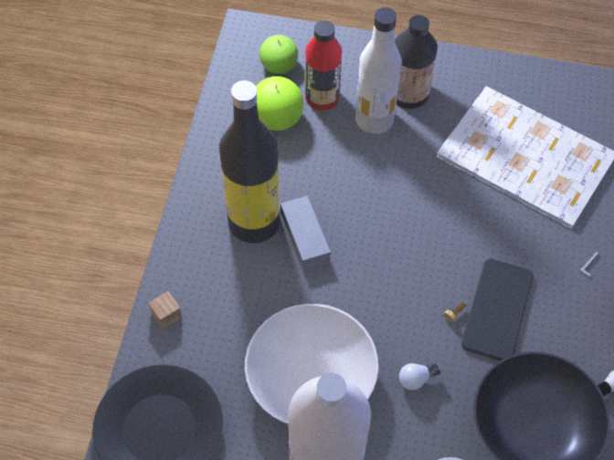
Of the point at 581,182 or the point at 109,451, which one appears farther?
the point at 581,182

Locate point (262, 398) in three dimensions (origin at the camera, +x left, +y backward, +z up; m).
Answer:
(0.057, -1.274, -0.218)

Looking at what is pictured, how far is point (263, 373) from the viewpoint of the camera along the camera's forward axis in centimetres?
130.3

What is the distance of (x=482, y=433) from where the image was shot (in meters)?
1.238

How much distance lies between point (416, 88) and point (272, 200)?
317 millimetres

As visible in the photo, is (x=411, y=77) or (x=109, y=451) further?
(x=411, y=77)

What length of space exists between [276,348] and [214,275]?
14.7 cm

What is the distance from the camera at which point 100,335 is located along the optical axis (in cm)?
226.8

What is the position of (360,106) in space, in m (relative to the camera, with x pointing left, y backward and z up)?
(-0.081, -1.482, 0.186)

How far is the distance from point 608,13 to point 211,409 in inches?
78.31

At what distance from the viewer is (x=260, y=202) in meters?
1.329

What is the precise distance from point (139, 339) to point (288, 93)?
1.386ft

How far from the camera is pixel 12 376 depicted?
7.271ft

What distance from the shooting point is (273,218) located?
1388 millimetres

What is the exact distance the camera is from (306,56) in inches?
57.42

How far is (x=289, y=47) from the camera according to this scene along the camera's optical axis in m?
1.539

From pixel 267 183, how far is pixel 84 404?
3.547 feet

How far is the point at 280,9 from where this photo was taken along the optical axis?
2.779 meters

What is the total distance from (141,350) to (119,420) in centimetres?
10.2

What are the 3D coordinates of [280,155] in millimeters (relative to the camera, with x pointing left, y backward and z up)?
(39, -1498, 113)
